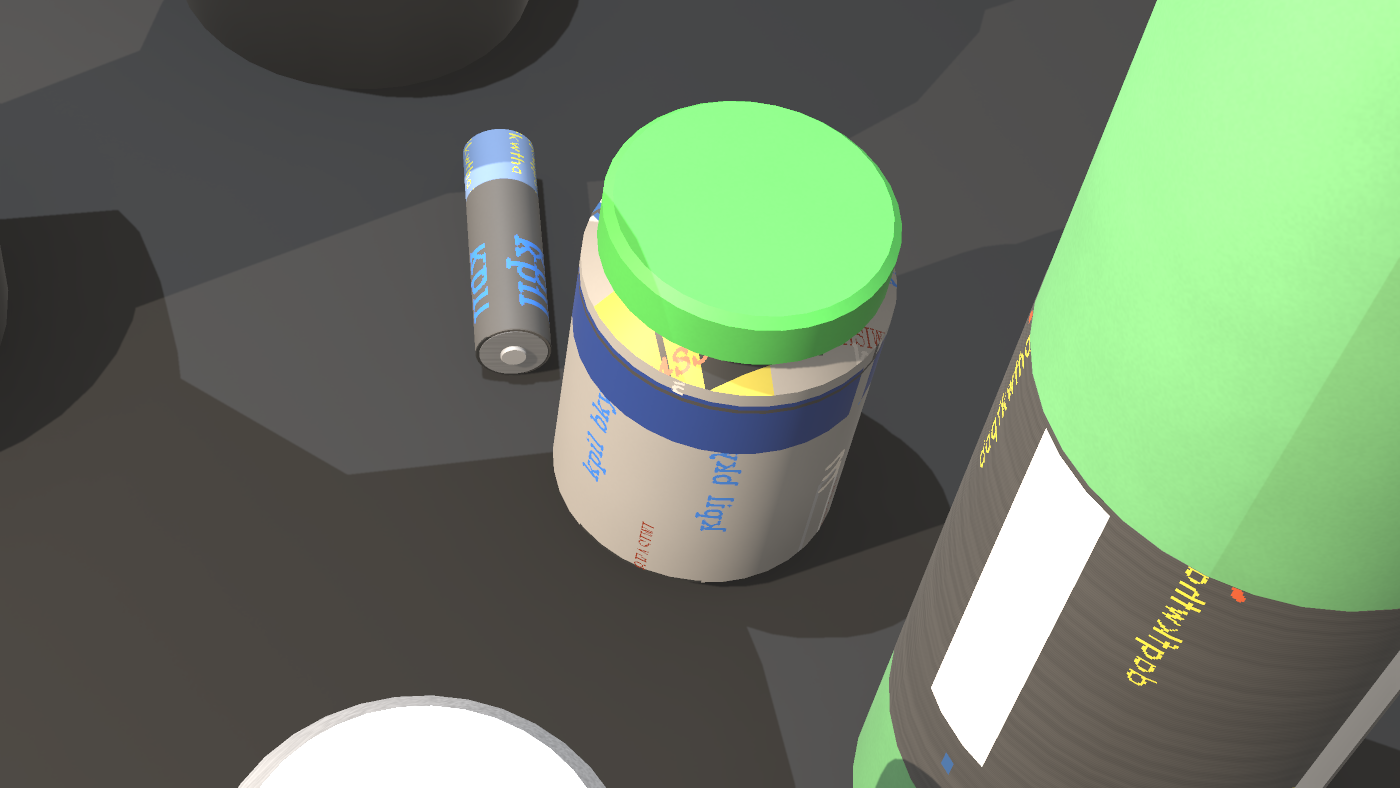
The z-distance from the camera to the jar located at 723,338 is 17.3 inches.
Depth comparison of the surface at 288,558 and the surface at 1052,16: the farther is the surface at 1052,16.
In camera coordinates, the battery located at 506,253 has a depth of 21.3 inches.
The battery located at 506,253 and the jar located at 723,338 sit about 4.6 inches from each other.
Of the surface at 534,520 and the surface at 791,99, the one with the larger depth is the surface at 791,99.
The camera's distance to the surface at 978,767 comes out to 16.5 inches.
